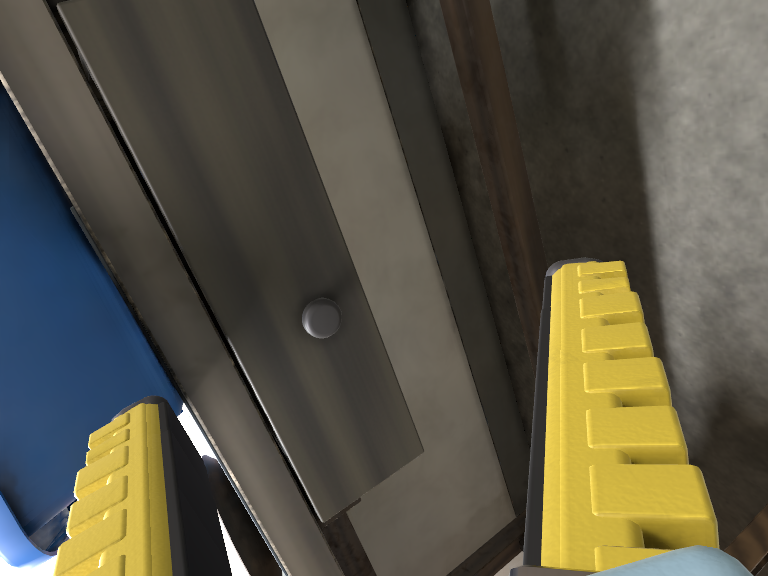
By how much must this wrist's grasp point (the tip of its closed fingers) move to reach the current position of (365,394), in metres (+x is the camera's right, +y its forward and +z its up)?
(-0.009, 0.222, -0.055)

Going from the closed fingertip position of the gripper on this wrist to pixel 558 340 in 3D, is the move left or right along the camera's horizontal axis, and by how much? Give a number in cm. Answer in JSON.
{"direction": "right", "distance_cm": 4.0}

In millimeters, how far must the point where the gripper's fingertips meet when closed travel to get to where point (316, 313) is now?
172

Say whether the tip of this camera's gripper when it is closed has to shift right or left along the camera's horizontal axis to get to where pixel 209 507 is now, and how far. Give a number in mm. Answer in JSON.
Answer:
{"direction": "left", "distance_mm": 37}

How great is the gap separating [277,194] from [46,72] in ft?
0.419

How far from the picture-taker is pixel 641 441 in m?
0.068

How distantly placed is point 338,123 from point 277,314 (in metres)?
0.859

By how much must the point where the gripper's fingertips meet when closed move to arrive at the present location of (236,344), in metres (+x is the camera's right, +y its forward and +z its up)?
(-0.088, 0.170, -0.012)

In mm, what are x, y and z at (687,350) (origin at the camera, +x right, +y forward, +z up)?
(550, 881, -113)

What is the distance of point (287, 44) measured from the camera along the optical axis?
3.292 feet

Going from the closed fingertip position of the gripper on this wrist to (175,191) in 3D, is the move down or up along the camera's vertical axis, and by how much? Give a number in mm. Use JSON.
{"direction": "up", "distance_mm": 79}

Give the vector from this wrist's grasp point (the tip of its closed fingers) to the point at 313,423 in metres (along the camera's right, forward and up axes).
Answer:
(-0.045, 0.206, -0.072)

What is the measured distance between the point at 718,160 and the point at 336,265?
643 millimetres

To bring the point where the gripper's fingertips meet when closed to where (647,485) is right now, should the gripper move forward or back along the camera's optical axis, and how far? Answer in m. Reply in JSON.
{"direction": "back", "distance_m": 0.077}

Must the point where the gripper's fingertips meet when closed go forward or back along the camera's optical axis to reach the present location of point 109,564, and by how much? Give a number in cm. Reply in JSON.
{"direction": "back", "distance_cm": 5.9}

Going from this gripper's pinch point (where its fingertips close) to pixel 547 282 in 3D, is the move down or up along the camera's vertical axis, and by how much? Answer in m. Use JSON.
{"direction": "up", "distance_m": 0.025}

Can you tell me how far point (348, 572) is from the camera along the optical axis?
1.219 metres

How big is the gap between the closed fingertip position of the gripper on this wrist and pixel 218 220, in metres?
0.189

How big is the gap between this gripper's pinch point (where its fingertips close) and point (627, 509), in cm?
8.6

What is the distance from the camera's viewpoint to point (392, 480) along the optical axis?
4.412 ft
